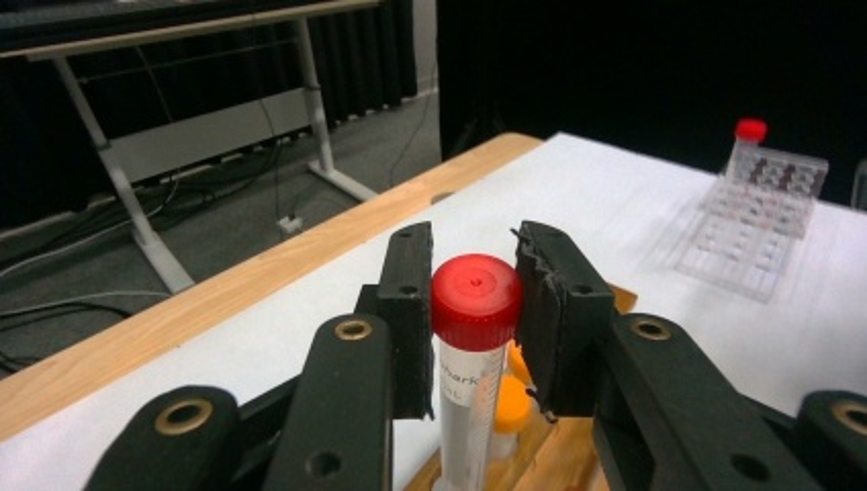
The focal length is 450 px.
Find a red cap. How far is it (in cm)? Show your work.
Position in the image: (477, 291)
Edge pixels: (477, 254), (477, 350)
Apparent size = 350 - 254 = 96 px
Physical size ≈ 2.2 cm
Distance from the camera = focal length × physical size / apparent size = 450 × 2.2 / 96 = 10.3 cm
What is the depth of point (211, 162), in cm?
208.3
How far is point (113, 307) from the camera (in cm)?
134.4
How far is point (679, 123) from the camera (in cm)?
103.6
